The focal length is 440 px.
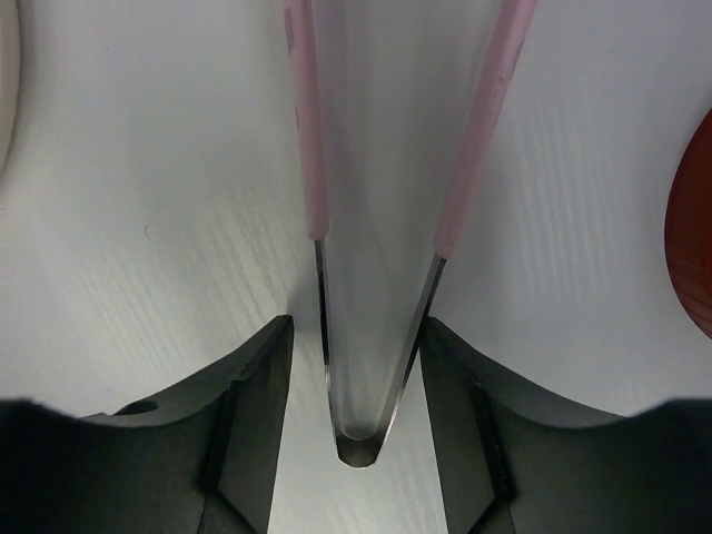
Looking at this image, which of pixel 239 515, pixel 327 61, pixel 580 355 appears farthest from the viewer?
pixel 580 355

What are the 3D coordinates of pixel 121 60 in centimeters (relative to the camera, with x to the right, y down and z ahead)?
(-7.2, -6.3, 12.9)

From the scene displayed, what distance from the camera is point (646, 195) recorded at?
132 millimetres

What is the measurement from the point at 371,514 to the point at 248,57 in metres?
0.173

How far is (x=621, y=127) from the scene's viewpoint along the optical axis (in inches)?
5.01

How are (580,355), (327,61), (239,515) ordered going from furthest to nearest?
1. (580,355)
2. (327,61)
3. (239,515)

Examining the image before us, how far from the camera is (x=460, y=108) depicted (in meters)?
0.128

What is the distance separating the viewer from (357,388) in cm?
15.8

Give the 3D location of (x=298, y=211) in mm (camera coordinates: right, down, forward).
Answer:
(-20, -19, 140)

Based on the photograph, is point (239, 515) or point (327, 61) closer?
point (239, 515)

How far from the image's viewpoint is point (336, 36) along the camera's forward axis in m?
0.124

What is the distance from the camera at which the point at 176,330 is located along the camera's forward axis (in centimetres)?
15.6

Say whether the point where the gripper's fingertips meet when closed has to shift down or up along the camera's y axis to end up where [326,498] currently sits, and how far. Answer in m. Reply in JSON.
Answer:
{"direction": "down", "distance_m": 0.072}

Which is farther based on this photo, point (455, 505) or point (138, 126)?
point (138, 126)

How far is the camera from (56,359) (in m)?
0.163

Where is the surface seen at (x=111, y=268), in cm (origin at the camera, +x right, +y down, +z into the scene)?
(-8.6, -0.1, 15.0)

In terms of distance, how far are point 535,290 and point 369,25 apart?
0.317 ft

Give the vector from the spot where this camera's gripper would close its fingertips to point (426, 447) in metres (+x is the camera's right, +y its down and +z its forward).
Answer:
(0.027, 0.047, 0.015)

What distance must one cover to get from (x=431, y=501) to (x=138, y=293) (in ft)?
0.447

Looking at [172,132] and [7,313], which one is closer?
[172,132]

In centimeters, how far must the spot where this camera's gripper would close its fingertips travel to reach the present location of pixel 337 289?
1.5

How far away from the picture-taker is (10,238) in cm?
14.9

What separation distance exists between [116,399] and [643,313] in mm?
193

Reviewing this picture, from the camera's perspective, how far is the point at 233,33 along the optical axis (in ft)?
0.412

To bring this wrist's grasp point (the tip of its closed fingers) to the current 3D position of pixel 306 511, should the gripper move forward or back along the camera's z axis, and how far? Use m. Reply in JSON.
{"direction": "forward", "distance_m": 0.028}

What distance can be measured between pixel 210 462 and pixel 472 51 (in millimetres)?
122

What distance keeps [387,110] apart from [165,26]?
7.0 centimetres
